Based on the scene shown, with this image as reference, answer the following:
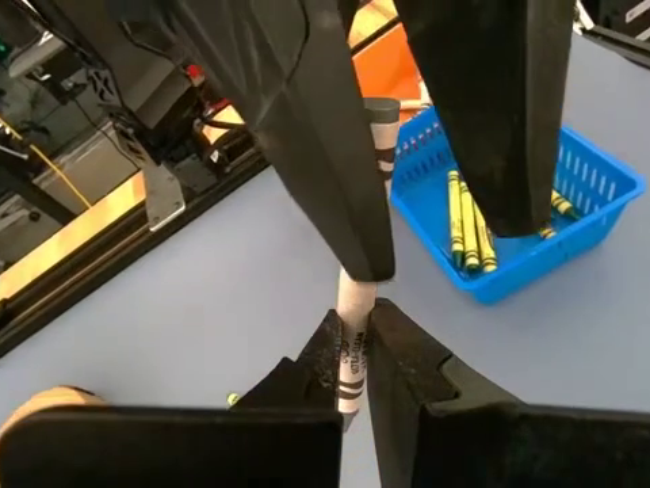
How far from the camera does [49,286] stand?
52.2 cm

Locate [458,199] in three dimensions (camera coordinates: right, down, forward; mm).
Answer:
(102, -34, 345)

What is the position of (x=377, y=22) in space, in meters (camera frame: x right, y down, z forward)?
(0.059, -0.257, 0.515)

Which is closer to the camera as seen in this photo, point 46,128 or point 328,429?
point 328,429

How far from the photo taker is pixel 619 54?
37.3 centimetres

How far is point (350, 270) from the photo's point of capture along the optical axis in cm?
8.6

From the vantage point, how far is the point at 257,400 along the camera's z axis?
0.06 m

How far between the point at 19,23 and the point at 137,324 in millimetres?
606

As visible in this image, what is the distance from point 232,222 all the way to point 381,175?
396 millimetres

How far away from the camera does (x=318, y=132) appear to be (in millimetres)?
72

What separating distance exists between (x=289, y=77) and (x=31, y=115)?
334.5 cm

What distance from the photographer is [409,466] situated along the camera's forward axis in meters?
0.06

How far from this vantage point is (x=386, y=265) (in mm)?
81

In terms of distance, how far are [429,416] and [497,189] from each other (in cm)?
5.5

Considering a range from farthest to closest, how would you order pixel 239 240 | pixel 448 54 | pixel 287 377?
pixel 239 240
pixel 448 54
pixel 287 377

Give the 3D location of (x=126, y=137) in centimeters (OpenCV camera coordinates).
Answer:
(-19.2, -10.2, 41.0)

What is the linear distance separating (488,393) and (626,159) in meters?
0.33

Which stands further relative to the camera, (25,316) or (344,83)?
(25,316)

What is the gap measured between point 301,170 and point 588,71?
1.286 feet

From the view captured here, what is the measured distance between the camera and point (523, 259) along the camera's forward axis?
250mm

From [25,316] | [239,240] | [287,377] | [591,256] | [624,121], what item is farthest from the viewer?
[25,316]

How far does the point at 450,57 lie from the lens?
0.324ft

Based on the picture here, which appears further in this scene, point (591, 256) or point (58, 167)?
point (58, 167)
